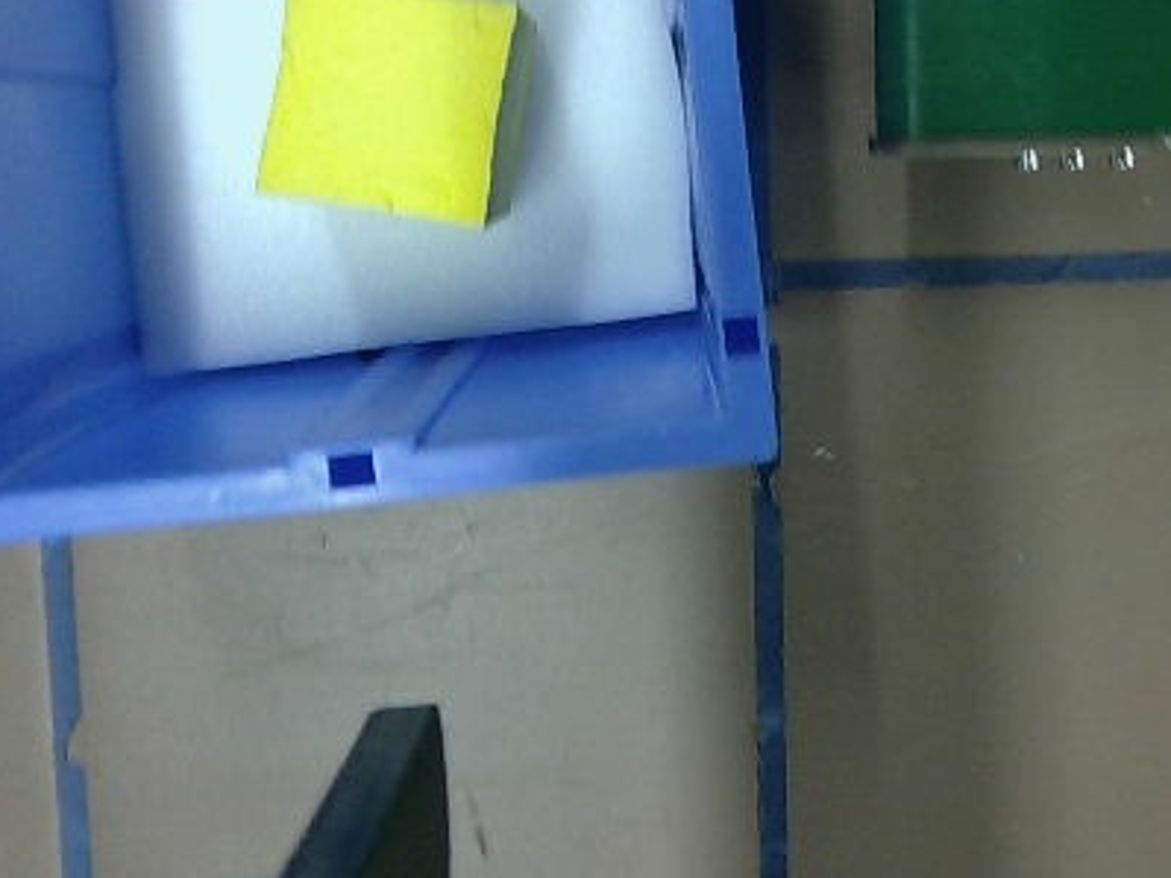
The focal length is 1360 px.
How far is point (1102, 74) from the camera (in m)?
0.387
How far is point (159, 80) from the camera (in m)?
0.410
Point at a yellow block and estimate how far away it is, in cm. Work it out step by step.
Position in the image: (388, 95)
Edges: (279, 80), (496, 115)
Size in the image = sqrt((496 - 279)**2 + (115 - 80)**2) = 220 px
Real size ~ 5.8 cm
Depth = focal length * real size / size in the image = 1360 * 5.8 / 220 = 35.9 cm
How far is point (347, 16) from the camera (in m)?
0.360
